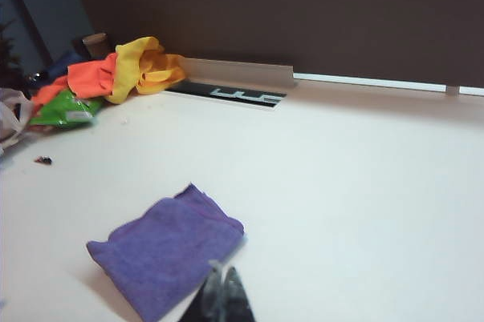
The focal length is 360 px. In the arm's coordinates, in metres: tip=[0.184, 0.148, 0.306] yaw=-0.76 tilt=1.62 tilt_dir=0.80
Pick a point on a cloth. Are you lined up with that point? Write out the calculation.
Cloth: at (168, 248)
Going straight down, the gripper lands: below the image
Offset right in the image: about -0.163 m
Offset up in the image: about 0.273 m
Image right, in the arm's axes = (cos(yaw), sin(yaw)) = (cos(-0.76), sin(-0.76)) = (0.725, -0.689)
Image up, in the arm's axes = (-sin(yaw), cos(yaw)) = (0.689, 0.725)
Move = offset right * image right + offset up * image up = -0.163 * (0.725, -0.689) + 0.273 * (0.689, 0.725) = (0.070, 0.310) m
Goal = tip + move = (0.184, 0.148) + (0.070, 0.310) = (0.254, 0.458) m
Length of the move = sqrt(0.070^2 + 0.310^2) = 0.318 m
Lined up (within 0.02 m)? 0.318 >= 0.02, so no
